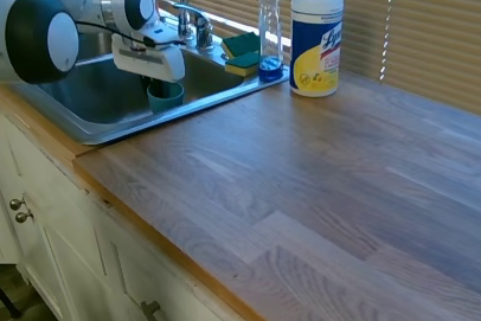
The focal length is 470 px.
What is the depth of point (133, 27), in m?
0.900
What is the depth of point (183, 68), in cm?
102.5
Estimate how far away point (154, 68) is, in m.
1.036
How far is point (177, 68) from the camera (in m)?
1.011
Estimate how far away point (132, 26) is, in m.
0.895
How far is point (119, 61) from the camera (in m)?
1.098
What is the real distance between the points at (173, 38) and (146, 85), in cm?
15.9
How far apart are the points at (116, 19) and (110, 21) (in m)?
0.014
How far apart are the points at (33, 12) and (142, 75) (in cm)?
58.8
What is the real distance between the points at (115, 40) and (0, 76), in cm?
56.4
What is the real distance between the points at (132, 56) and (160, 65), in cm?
9.1
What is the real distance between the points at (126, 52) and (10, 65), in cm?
57.6
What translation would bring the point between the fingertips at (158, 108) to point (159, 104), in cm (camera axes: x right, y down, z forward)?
0.6, -0.7, -1.3
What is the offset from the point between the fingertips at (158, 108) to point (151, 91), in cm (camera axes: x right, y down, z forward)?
-0.8, -3.5, -3.5
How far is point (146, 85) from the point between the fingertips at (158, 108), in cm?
6.3
